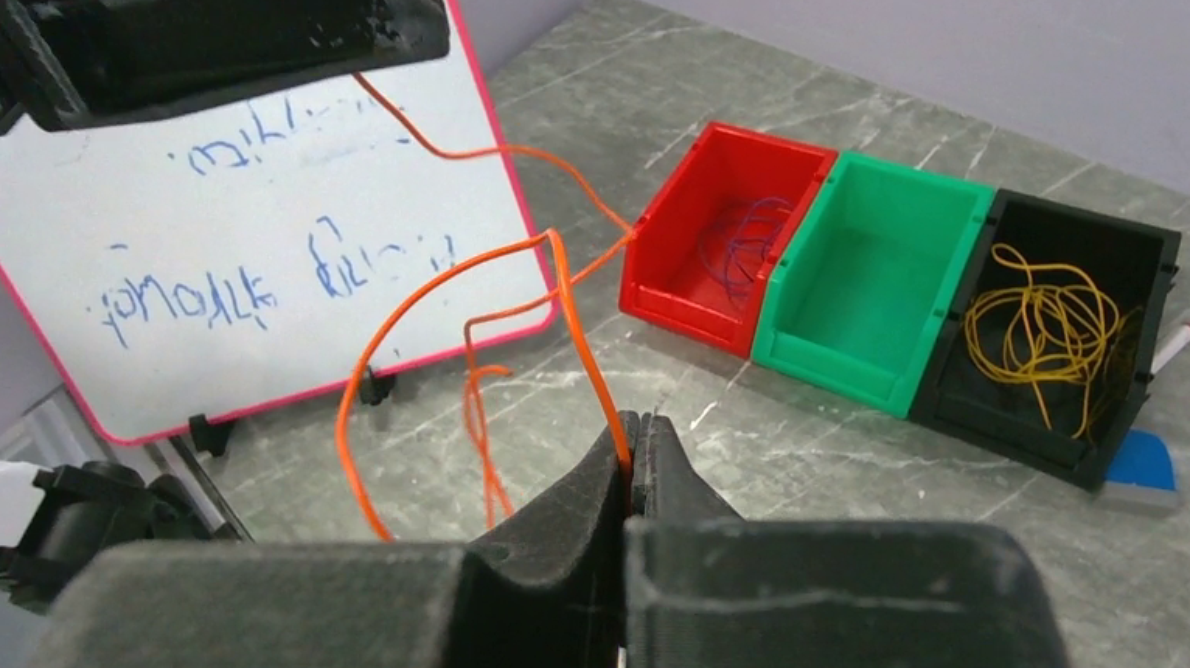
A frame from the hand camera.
Operator: Distance of the black bin near (974, 409) from the lens? (Unit: inches)
Robot: 17 inches
